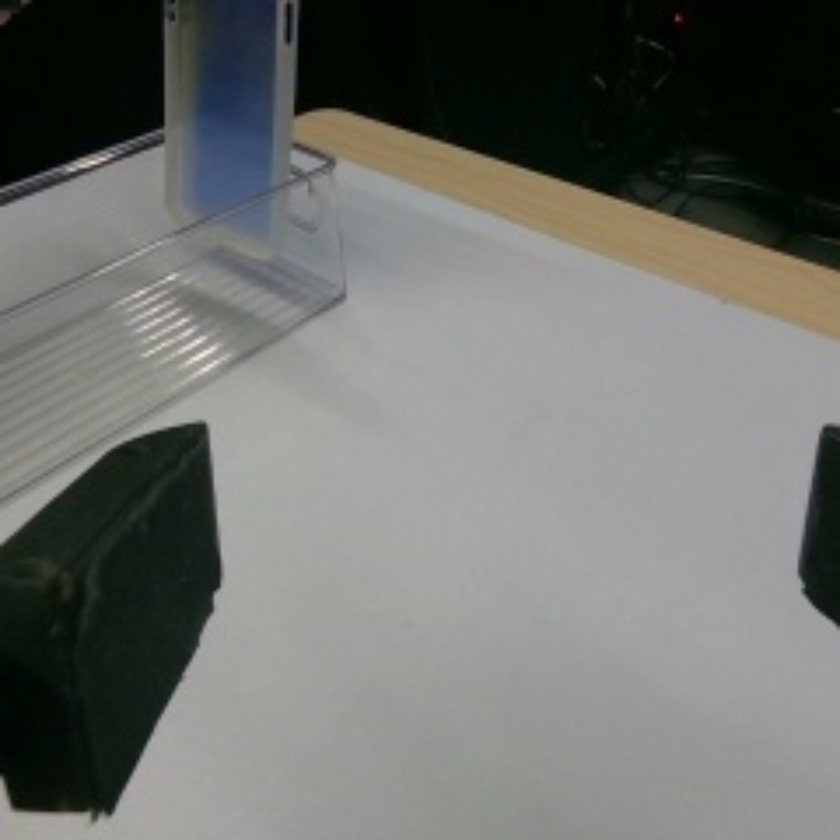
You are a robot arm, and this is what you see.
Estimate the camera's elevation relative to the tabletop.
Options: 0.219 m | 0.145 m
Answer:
0.219 m
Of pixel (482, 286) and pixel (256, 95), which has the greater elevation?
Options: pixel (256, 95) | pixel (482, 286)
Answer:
pixel (256, 95)
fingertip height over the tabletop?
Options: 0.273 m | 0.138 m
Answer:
0.138 m
